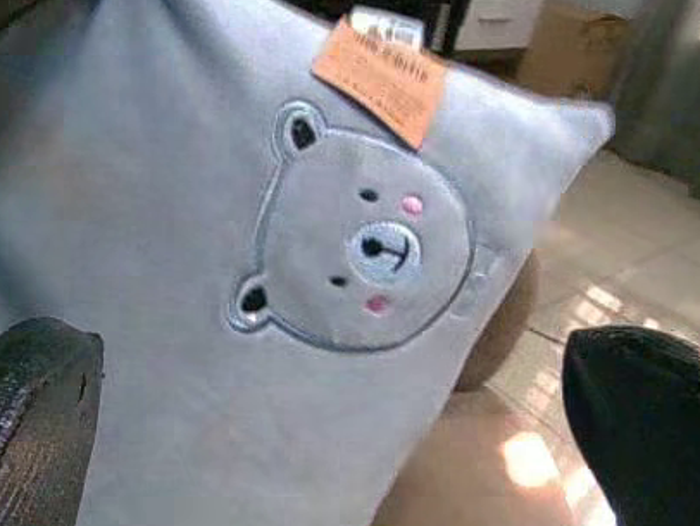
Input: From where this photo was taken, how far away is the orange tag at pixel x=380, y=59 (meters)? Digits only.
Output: 0.227
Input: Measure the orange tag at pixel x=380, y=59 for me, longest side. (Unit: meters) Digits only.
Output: 0.043
